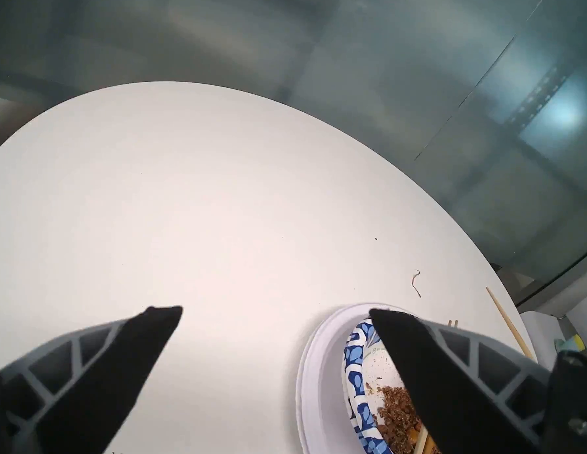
- depth of the spot at (355,57) (millimeters): 804
- the spot at (182,323) camera depth (millimeters): 287
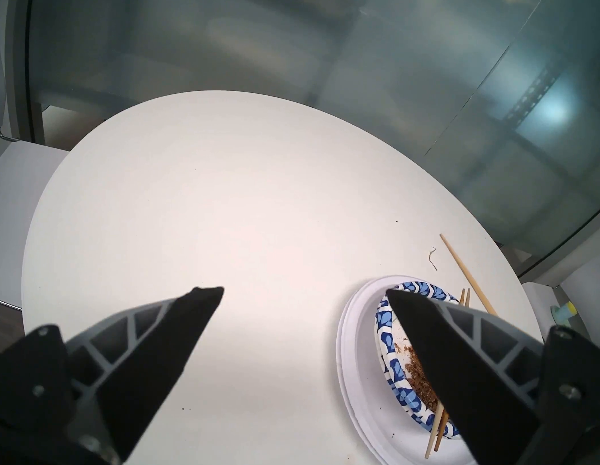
- depth of the spot at (366,9) (millimeters): 649
- the spot at (424,337) camera depth (millimeters): 87
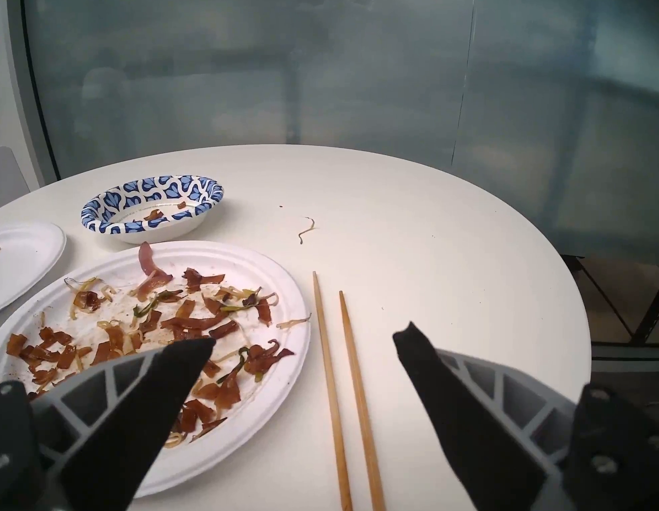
- depth of the spot at (153,403) (millimeters): 79
- the spot at (111,281) camera depth (millimeters): 297
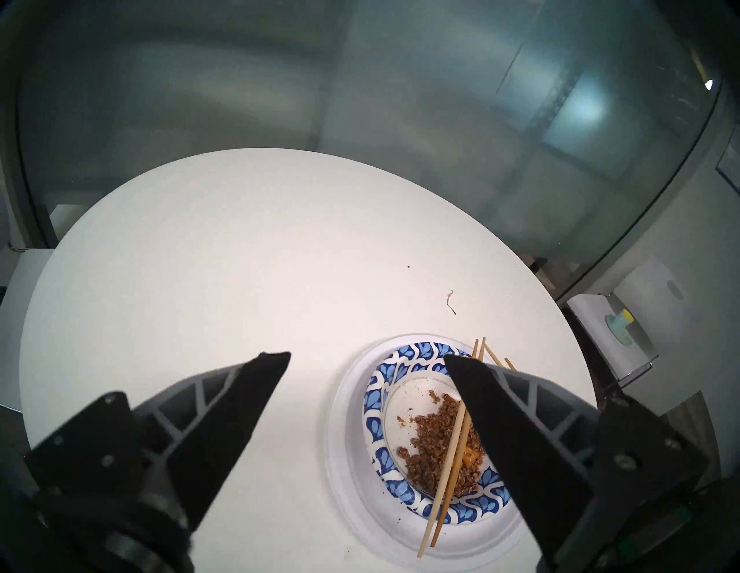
- depth of the spot at (366,166) (millimeters): 739
- the spot at (311,441) camera depth (millimeters): 268
